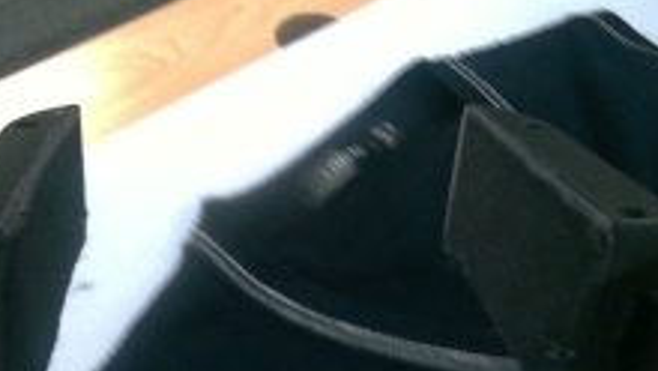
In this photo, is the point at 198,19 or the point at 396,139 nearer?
the point at 396,139

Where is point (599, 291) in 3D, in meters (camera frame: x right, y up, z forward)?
(0.034, -0.014, 0.087)

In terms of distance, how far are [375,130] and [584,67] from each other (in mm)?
123

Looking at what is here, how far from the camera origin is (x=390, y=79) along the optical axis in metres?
0.358

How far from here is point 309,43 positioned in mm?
390

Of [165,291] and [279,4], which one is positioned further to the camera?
[279,4]

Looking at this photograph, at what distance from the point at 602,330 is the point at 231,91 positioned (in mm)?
292

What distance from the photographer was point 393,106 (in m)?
0.349

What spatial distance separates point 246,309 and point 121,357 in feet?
0.180

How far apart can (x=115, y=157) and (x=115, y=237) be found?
0.051m

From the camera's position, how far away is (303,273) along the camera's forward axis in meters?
0.281

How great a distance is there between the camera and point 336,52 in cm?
38.7

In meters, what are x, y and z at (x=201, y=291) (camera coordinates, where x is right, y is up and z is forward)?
(-0.054, -0.045, 0.268)

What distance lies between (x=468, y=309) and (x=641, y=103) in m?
0.154

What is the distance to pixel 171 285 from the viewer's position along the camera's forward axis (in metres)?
0.270

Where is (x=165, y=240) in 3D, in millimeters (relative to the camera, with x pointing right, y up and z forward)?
(-76, -26, 292)

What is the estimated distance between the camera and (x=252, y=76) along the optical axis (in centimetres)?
36.8

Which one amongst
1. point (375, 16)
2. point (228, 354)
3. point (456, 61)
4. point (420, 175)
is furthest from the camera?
point (375, 16)

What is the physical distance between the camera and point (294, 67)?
0.376 meters

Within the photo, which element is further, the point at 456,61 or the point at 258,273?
the point at 456,61

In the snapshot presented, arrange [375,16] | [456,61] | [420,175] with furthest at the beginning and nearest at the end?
[375,16] > [456,61] > [420,175]

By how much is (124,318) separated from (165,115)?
0.123m

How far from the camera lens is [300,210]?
0.996 ft
